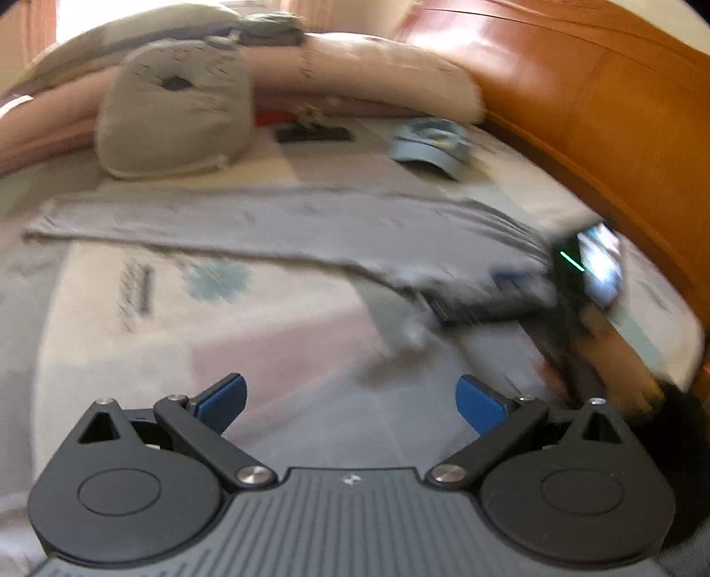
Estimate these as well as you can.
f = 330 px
Camera distance of the point at column 132, row 436, in millimeters? No need to be exact.
Answer:
64 mm
Estimate how far from the lens the point at column 502, row 260 is. I need it in millimeters. No need to be exact.
Answer:
412 mm
What's the camera-distance offset of the point at column 584, row 187 beyond the point at column 139, row 103, in millimeters? No need to be exact.
Answer:
255 mm
Find the distance between the point at column 215, row 452 and the camera. I need it in millimeters. No need to be exact.
Answer:
66 mm
